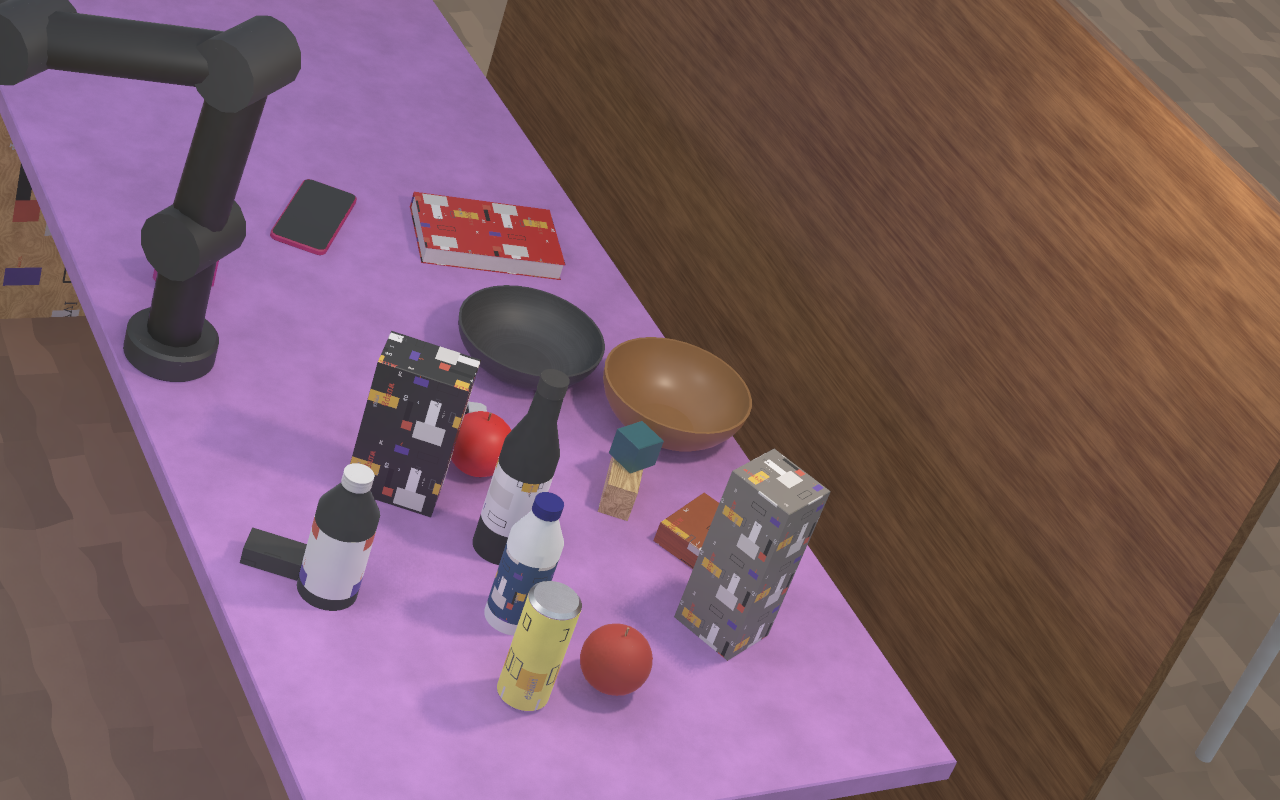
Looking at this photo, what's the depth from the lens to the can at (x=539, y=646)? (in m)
~2.19 m

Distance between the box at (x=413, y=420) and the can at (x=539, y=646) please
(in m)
~0.31 m

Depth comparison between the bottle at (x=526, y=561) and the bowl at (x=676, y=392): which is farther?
the bowl

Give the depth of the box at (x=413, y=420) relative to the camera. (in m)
~2.36 m

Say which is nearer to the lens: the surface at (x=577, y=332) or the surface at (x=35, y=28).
the surface at (x=35, y=28)

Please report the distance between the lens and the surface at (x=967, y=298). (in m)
~2.64 m

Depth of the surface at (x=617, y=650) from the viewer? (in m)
~2.26 m

